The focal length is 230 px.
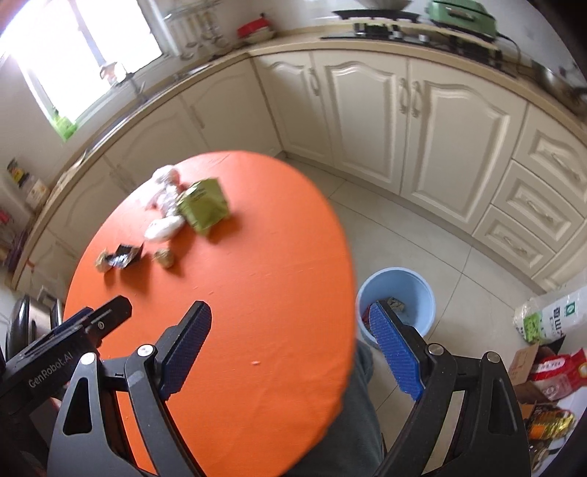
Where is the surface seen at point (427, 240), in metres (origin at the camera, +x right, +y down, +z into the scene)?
(0.634, -0.001, 0.895)

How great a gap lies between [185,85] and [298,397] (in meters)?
1.122

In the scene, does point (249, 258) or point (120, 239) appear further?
point (120, 239)

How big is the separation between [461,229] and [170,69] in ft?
6.057

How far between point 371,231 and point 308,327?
90.8cm

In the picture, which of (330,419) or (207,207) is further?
(207,207)

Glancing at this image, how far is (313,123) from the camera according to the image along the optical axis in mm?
1009

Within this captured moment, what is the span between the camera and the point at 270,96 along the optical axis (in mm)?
1033

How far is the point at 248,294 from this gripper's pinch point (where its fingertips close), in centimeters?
9.2

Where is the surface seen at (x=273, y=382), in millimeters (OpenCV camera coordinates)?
(-13, 115, 159)

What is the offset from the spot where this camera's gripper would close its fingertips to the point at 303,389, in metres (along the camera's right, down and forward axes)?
(0.010, 0.080, 0.021)

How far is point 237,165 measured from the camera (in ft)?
1.100

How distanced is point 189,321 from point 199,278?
0.158 m

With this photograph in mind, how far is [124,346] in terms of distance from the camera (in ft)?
0.659

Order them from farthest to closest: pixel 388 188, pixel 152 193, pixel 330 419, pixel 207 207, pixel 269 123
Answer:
pixel 269 123
pixel 388 188
pixel 152 193
pixel 207 207
pixel 330 419

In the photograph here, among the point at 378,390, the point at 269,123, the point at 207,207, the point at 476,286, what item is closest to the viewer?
the point at 207,207

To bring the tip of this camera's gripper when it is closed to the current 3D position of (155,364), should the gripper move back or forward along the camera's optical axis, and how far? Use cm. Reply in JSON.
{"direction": "back", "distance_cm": 6.6}

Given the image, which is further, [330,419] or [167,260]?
[167,260]

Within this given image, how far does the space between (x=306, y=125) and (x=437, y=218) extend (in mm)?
797

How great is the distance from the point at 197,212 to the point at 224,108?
94.5cm

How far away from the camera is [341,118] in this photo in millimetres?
862

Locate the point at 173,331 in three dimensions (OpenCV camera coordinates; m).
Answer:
(-0.049, 0.038, 0.082)

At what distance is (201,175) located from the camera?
0.350m

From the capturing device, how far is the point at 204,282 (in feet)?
0.761

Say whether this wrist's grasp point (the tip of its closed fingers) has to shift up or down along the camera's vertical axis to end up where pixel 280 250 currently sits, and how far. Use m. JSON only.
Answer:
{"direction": "up", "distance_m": 0.027}

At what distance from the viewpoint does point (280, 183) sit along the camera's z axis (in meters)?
0.286

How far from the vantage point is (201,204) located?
263 mm
